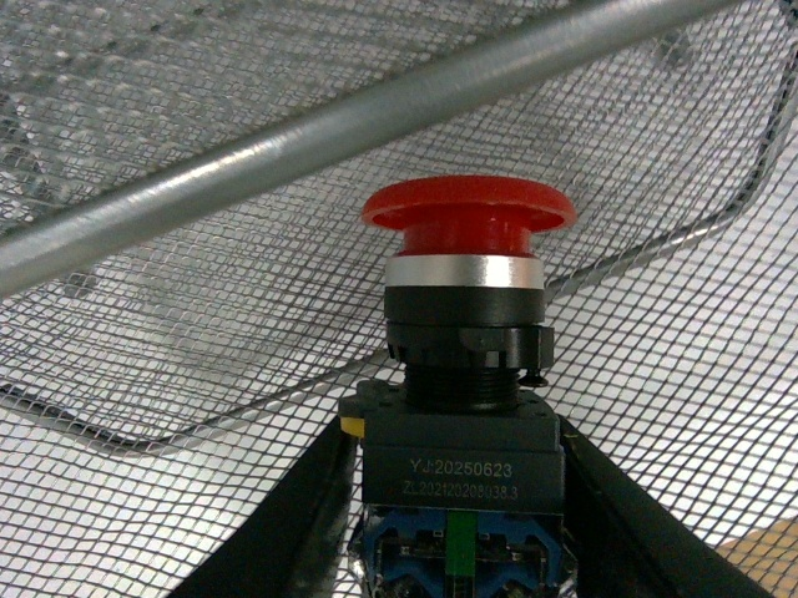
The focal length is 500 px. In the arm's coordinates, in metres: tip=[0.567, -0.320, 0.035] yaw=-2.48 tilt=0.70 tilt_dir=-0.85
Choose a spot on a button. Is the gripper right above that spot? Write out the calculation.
Button: at (464, 312)
Spot straight below the gripper: (442, 410)
Error right in the image ≈ 0.002 m
Error up in the image ≈ 0.015 m
Image right, in the arm's axes = (cos(yaw), sin(yaw)) = (cos(-2.48), sin(-2.48)) = (-0.789, -0.614)
Image up, in the arm's axes = (-sin(yaw), cos(yaw)) = (0.614, -0.789)
Move = error right * image right + error up * image up = 0.002 * (-0.789, -0.614) + 0.015 * (0.614, -0.789) = (0.008, -0.013) m
Goal = tip + move = (0.567, -0.320) + (0.008, -0.013) = (0.575, -0.333) m
Length of the move = sqrt(0.008^2 + (-0.013)^2) = 0.015 m
Lined up (within 0.02 m)? 0.015 < 0.02, so yes
